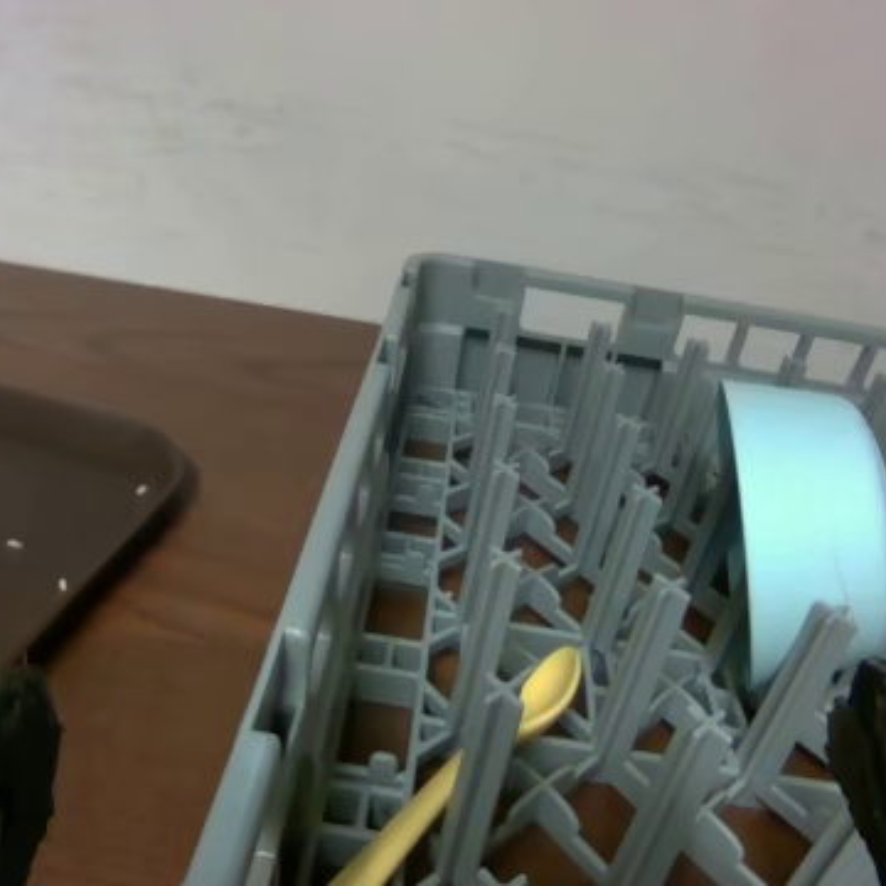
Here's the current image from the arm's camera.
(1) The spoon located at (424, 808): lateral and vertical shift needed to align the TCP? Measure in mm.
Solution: left: 3 millimetres / down: 127 millimetres
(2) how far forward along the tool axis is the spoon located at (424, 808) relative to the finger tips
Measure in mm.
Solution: about 98 millimetres
